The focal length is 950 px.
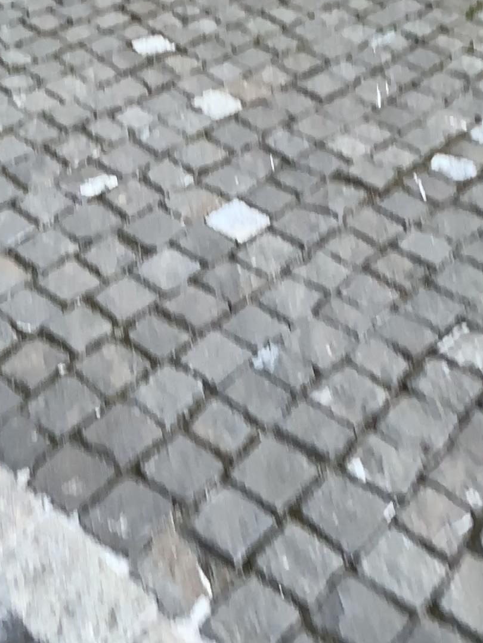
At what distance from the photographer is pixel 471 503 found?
1.53 meters

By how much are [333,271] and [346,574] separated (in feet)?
2.18

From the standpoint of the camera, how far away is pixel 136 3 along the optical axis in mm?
2720

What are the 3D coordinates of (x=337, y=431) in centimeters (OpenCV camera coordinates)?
(16, 18, 161)

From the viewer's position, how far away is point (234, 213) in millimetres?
2012

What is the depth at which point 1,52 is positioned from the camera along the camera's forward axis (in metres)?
2.48

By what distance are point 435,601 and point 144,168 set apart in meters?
1.14

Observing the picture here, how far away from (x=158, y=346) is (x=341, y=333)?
34 centimetres

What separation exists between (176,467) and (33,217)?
72 cm

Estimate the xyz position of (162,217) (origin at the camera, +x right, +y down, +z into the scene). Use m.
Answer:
(-0.17, -0.22, 1.99)

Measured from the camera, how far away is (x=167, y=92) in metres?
2.37

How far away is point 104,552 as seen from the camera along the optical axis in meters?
1.43

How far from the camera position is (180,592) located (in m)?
1.38

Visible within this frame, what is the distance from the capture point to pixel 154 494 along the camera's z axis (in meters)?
1.50

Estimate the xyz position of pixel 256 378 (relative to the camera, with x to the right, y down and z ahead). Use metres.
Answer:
(0.03, 0.10, 1.68)

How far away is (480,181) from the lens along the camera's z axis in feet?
7.01
